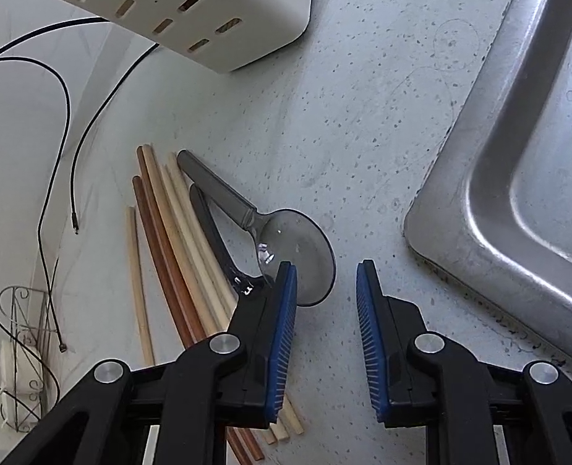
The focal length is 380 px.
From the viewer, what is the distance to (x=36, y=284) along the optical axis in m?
0.553

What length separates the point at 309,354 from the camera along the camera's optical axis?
152 mm

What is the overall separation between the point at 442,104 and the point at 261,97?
0.359 feet

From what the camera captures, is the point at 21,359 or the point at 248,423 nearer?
the point at 248,423

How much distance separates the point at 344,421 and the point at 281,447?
0.137ft

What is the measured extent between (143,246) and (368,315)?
230mm

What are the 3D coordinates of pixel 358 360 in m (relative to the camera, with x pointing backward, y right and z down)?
(-0.135, 0.026, 0.048)

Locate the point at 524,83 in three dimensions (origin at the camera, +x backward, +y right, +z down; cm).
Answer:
(-9.9, 7.7, -4.7)

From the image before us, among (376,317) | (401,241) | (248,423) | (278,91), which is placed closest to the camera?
(248,423)

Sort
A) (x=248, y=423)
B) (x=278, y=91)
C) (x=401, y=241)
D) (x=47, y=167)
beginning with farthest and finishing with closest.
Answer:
1. (x=47, y=167)
2. (x=278, y=91)
3. (x=401, y=241)
4. (x=248, y=423)

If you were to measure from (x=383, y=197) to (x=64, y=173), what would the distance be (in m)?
0.521

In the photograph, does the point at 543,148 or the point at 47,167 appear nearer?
the point at 543,148

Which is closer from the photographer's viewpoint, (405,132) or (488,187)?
(488,187)

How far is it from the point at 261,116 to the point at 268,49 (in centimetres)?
3.8

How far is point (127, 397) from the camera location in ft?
0.232

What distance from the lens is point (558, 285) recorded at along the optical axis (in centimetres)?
8.5

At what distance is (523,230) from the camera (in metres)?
0.103

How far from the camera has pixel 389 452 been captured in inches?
4.70

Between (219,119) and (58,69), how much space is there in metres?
0.366

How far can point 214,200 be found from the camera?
0.209m

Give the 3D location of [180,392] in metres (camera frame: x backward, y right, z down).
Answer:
(-0.070, -0.021, 0.032)

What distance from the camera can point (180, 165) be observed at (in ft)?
0.804

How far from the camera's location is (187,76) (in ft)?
0.919
